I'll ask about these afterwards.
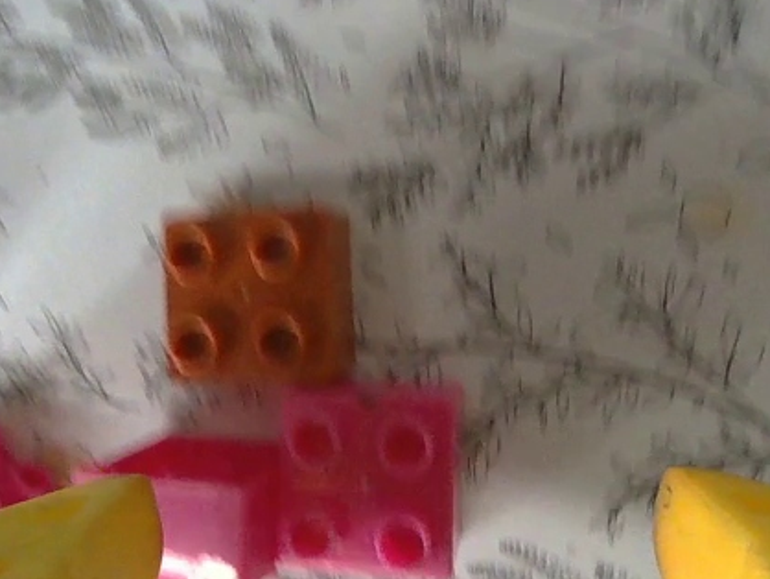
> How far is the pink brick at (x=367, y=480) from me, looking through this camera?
Roughly 122 mm.
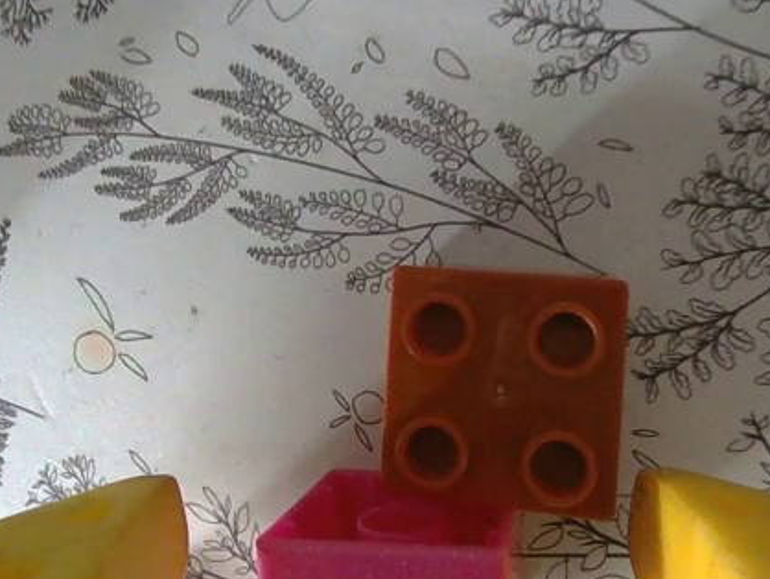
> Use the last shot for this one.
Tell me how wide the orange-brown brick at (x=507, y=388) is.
It's about 31 mm across.
